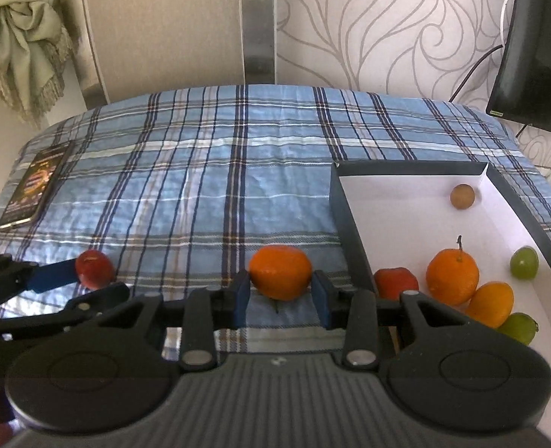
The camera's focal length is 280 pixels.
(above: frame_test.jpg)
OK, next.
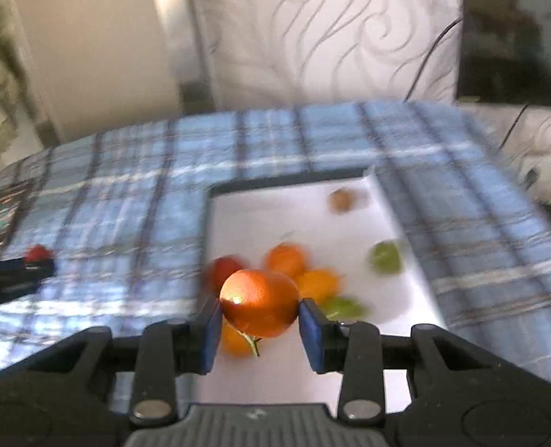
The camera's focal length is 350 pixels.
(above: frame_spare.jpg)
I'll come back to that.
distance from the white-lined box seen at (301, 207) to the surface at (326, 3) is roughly 0.410 meters
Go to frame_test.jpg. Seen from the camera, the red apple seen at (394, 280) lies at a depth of 0.149 meters.
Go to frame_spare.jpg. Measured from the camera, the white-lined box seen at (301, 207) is 0.378 meters away.
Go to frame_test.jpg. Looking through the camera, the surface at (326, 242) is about 0.212 meters away.
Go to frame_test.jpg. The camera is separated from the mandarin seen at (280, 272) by 0.143 meters.
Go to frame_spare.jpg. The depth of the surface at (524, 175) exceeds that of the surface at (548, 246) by 0.477 meters.
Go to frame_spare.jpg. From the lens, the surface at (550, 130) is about 0.691 meters away.
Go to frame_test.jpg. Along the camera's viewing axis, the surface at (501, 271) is 0.177 meters out.
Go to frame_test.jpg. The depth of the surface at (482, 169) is 0.222 meters.
